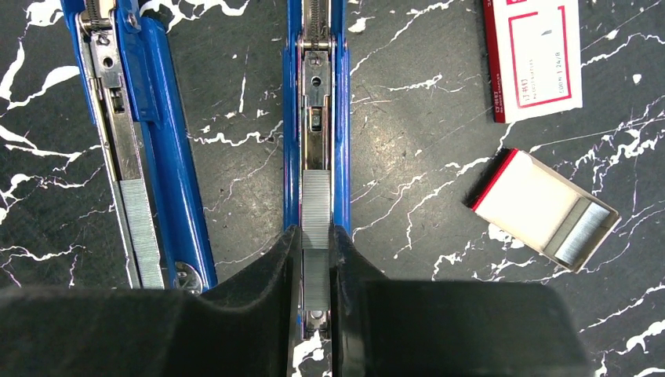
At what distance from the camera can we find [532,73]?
0.162 metres

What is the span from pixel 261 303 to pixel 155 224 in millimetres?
108

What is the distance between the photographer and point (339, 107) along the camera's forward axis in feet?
0.502

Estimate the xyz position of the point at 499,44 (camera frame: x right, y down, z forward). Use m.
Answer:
(0.079, -0.069, 0.159)

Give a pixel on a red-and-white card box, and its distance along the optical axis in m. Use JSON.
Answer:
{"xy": [533, 55], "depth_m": 0.160}

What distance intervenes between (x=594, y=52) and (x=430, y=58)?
3.33 inches

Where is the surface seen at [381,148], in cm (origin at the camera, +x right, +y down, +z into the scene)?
(2.5, -2.3, 17.8)

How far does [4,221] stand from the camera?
0.181 meters

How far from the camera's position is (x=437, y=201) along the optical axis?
0.185 m

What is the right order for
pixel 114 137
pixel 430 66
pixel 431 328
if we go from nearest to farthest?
1. pixel 431 328
2. pixel 114 137
3. pixel 430 66

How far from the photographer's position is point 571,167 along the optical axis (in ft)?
0.602

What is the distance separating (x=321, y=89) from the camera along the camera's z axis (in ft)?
0.470

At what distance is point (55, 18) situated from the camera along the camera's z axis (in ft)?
0.524

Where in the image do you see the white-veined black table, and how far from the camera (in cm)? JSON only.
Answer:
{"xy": [424, 141], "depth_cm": 17.8}

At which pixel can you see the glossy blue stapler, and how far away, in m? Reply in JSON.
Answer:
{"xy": [339, 118], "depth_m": 0.155}

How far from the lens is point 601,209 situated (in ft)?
0.591

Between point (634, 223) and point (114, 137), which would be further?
point (634, 223)

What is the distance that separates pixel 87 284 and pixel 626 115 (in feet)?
1.013

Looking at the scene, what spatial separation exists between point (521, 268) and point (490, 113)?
0.091 metres

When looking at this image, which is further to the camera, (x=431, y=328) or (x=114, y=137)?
(x=114, y=137)
